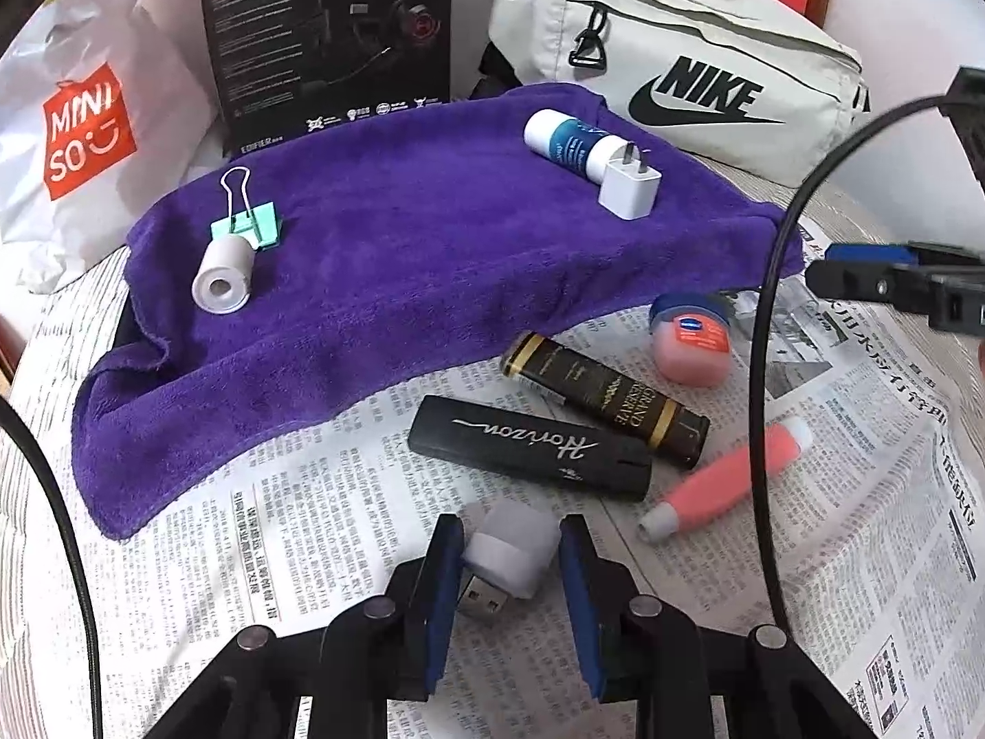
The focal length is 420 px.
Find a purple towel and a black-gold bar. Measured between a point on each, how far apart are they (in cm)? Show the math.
Purple towel: pixel (430, 238), depth ~ 19.9 cm
Black-gold bar: pixel (598, 390), depth ~ 14.7 cm
Difference across the image ~ 10.9 cm
Depth difference = 19.9 - 14.7 = 5.2 cm
Straight-line distance = sqrt(difference across the image**2 + depth difference**2) = sqrt(10.9**2 + 5.2**2) = 12.1 cm
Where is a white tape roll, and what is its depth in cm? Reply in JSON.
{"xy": [220, 288], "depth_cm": 15.9}
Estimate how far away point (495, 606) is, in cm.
10.9
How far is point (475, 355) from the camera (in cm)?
15.9
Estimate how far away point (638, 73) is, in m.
0.25
